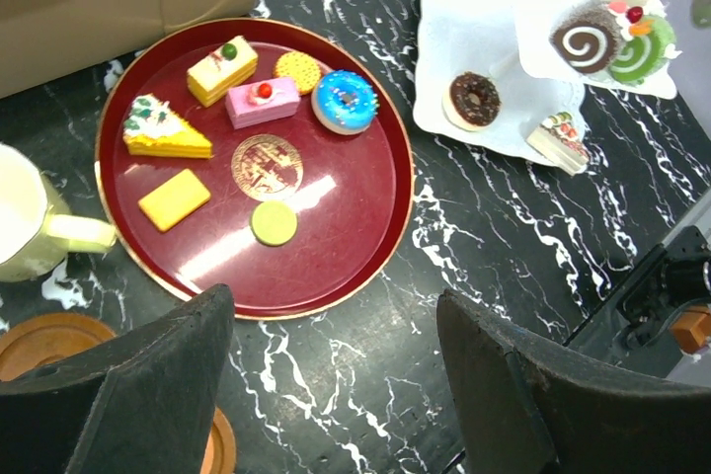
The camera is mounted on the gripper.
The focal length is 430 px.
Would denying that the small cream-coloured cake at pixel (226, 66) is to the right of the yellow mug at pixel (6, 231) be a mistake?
yes

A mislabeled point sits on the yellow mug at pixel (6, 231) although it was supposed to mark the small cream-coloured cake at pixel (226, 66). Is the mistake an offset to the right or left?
left

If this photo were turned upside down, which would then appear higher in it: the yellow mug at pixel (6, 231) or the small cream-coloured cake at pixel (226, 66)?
the yellow mug

